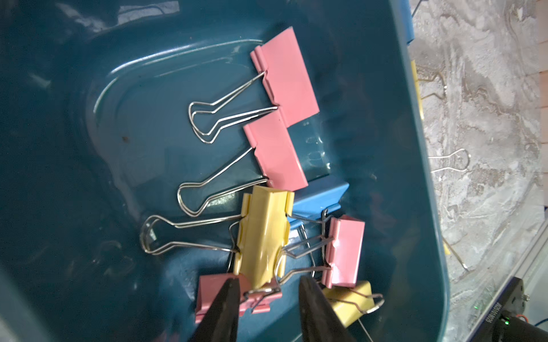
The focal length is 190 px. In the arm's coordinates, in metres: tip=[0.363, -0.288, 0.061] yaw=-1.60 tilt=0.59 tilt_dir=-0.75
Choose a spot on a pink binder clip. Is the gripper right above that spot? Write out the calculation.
Pink binder clip: pixel (210, 283)
Where the gripper would land: (259, 270)
Offset right in the image ≈ -0.025 m
Offset up in the image ≈ -0.012 m
Image right, in the arm's axes = (cos(yaw), sin(yaw)) = (cos(-1.60), sin(-1.60)) = (-0.029, -1.000)
Image up, in the arm's axes = (-sin(yaw), cos(yaw)) = (1.000, -0.029)
Move = offset right × image right + offset up × image up = -0.025 × (-0.029, -1.000) + (-0.012) × (1.000, -0.029) = (-0.011, 0.025) m
Goal = tip + move = (0.363, -0.288) + (-0.011, 0.025) = (0.352, -0.263) m
Distance to move = √((-0.011)² + 0.025²) = 0.027 m
Lined up (within 0.02 m)? 0.027 ≥ 0.02, so no
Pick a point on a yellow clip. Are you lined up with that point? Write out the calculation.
Yellow clip: pixel (263, 234)
Where the gripper would land: (259, 270)
Offset right in the image ≈ 0.002 m
Offset up in the image ≈ 0.018 m
Image right, in the arm's axes = (cos(yaw), sin(yaw)) = (cos(-1.60), sin(-1.60)) = (-0.029, -1.000)
Image up, in the arm's axes = (-sin(yaw), cos(yaw)) = (1.000, -0.029)
Move = offset right × image right + offset up × image up = 0.002 × (-0.029, -1.000) + 0.018 × (1.000, -0.029) = (0.018, -0.003) m
Goal = tip + move = (0.363, -0.288) + (0.018, -0.003) = (0.381, -0.291) m
Distance to move = √(0.018² + (-0.003)²) = 0.018 m
Lined up (within 0.02 m)? 0.018 < 0.02, so yes
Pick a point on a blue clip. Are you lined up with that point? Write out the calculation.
Blue clip: pixel (320, 196)
Where the gripper would land: (259, 270)
Offset right in the image ≈ 0.050 m
Offset up in the image ≈ 0.034 m
Image right, in the arm's axes = (cos(yaw), sin(yaw)) = (cos(-1.60), sin(-1.60)) = (-0.029, -1.000)
Image up, in the arm's axes = (-sin(yaw), cos(yaw)) = (1.000, -0.029)
Move = offset right × image right + offset up × image up = 0.050 × (-0.029, -1.000) + 0.034 × (1.000, -0.029) = (0.033, -0.051) m
Goal = tip + move = (0.363, -0.288) + (0.033, -0.051) = (0.396, -0.339) m
Distance to move = √(0.033² + (-0.051)²) = 0.061 m
Lined up (within 0.02 m)? 0.061 ≥ 0.02, so no
